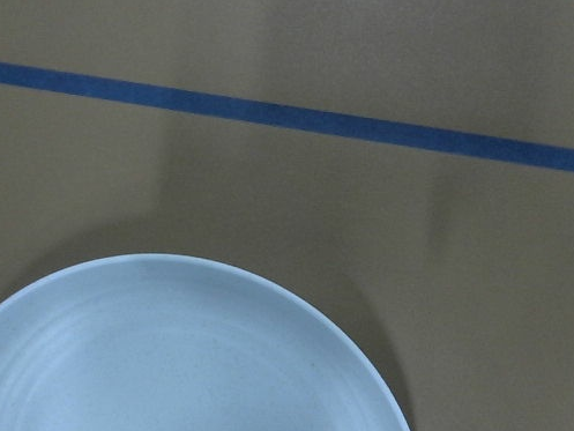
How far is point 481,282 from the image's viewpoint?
0.24 metres

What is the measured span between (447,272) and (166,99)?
150mm

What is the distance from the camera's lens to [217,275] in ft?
0.74

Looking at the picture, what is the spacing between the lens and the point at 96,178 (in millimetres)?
249

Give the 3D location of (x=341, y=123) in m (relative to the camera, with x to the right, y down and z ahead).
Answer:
(0.024, -0.041, 0.242)

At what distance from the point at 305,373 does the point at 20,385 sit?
0.439ft

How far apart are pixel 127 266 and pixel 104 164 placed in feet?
0.17

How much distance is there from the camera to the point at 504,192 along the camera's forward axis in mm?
239

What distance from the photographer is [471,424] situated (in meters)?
0.24

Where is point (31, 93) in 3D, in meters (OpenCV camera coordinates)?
(-0.120, -0.058, 0.248)

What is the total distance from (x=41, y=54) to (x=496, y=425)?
271mm

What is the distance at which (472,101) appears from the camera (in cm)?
23.8

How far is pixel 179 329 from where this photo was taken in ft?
0.80

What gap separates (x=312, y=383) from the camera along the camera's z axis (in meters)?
0.24

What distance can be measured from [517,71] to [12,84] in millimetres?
230

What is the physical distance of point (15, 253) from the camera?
0.25 meters

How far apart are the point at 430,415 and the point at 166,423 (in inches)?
4.83

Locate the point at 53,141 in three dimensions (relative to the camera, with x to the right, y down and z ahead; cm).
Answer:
(-11.0, -3.5, 24.9)
